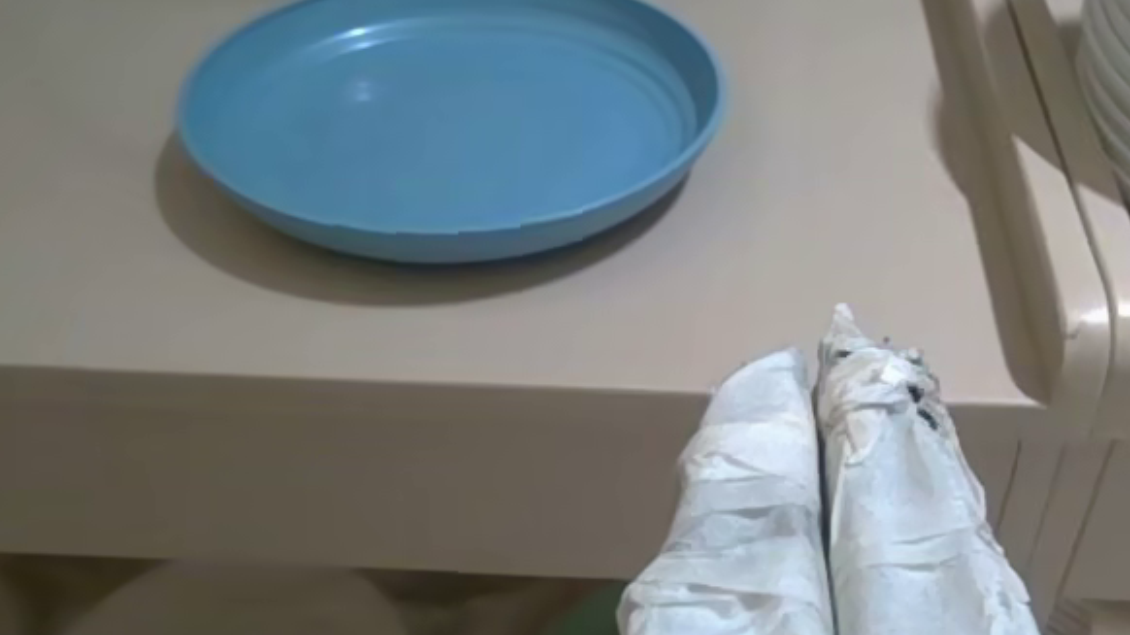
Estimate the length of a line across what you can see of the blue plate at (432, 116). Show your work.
Physical size ≈ 18.9 cm
Edge pixels: (179, 116), (721, 116)
Apparent size = 721 − 179 = 542 px
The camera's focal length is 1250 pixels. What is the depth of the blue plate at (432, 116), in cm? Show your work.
Distance = focal length × physical size / apparent size = 1250 × 18.9 / 542 = 43.6 cm
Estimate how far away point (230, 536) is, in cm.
41.7
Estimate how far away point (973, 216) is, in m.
0.438
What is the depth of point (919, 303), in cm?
40.6
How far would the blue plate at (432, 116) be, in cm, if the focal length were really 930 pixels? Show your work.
Distance = focal length × physical size / apparent size = 930 × 18.9 / 542 = 32.4 cm
